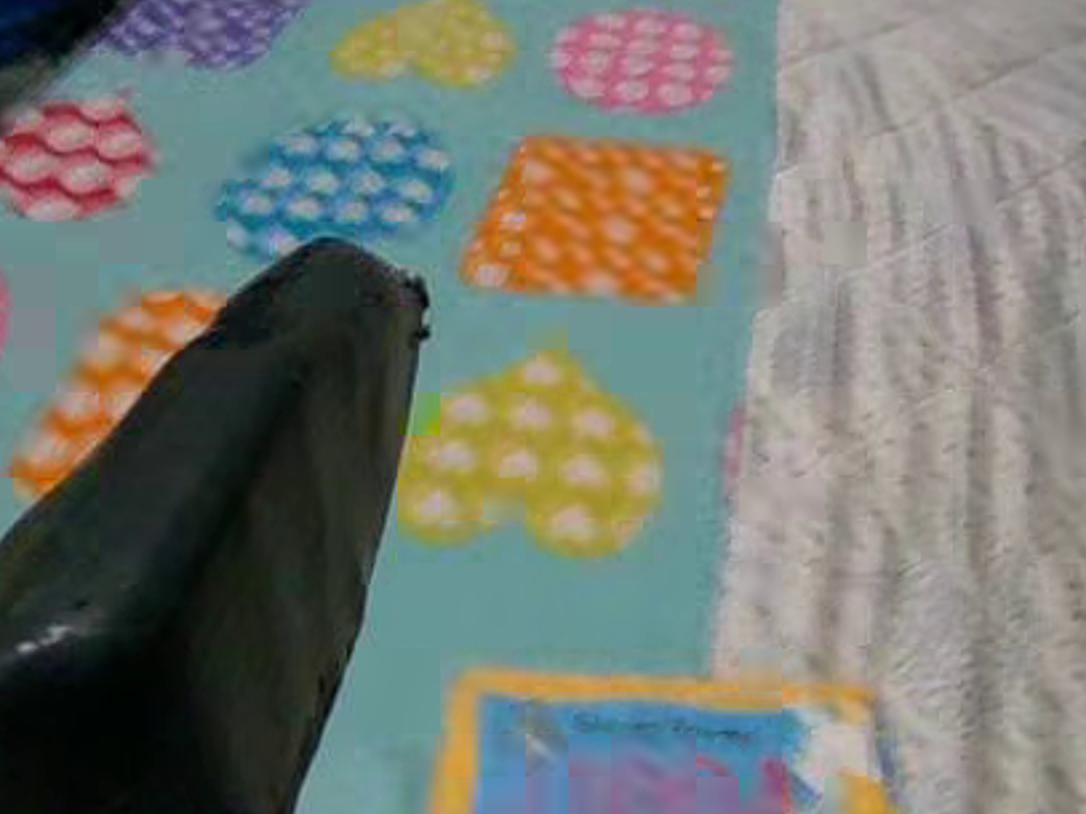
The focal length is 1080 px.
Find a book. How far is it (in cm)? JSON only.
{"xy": [585, 791], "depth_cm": 35.5}
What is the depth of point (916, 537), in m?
0.441
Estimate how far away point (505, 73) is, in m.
0.660
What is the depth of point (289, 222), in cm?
55.5
